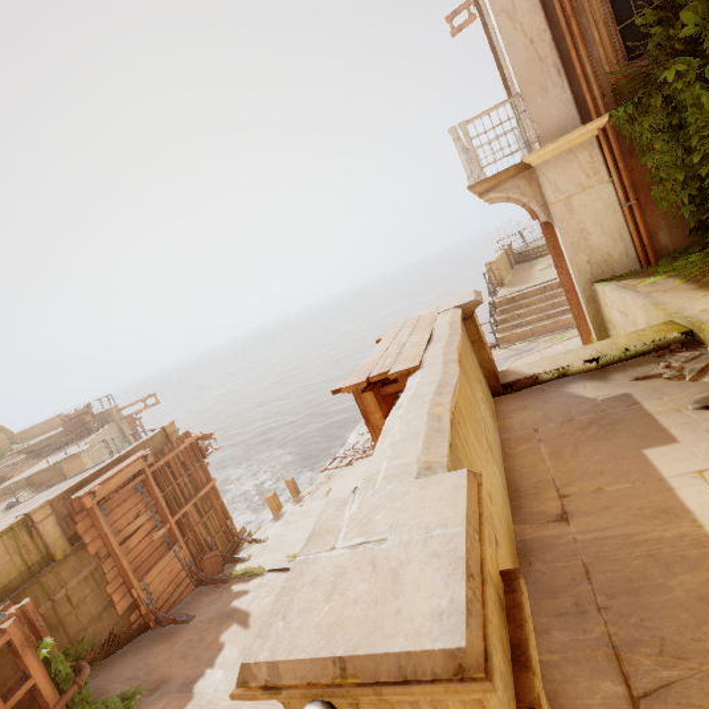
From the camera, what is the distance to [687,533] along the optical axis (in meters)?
2.27

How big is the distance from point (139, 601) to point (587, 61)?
16089 millimetres

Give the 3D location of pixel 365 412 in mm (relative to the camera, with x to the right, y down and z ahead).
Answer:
(76, 441, 3284)

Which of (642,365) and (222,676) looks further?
(222,676)

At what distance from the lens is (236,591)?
12858 millimetres

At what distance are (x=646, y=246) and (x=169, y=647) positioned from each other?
45.6 ft

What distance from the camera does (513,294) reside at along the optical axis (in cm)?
1611

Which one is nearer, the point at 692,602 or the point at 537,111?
the point at 692,602

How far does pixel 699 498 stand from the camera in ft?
8.08

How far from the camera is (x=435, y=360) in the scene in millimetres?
2873

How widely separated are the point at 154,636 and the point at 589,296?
13.7 m

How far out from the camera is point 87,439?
27.2 metres

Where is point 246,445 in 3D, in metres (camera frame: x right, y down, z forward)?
(-11.26, 9.35, 43.57)

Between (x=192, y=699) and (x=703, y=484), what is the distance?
10825 mm

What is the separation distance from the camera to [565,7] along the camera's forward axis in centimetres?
656

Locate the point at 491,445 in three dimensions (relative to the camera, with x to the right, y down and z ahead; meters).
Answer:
(1.01, 0.67, 3.25)

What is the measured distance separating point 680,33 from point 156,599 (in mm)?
16895

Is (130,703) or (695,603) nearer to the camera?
(695,603)

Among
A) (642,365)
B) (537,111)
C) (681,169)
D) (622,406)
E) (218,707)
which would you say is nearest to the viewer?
(622,406)

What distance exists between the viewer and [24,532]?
10424 mm

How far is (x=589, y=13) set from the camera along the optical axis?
6.51 metres

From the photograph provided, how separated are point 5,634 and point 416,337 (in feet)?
31.7

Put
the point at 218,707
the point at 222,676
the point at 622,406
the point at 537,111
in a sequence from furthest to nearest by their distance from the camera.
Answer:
the point at 222,676 → the point at 218,707 → the point at 537,111 → the point at 622,406
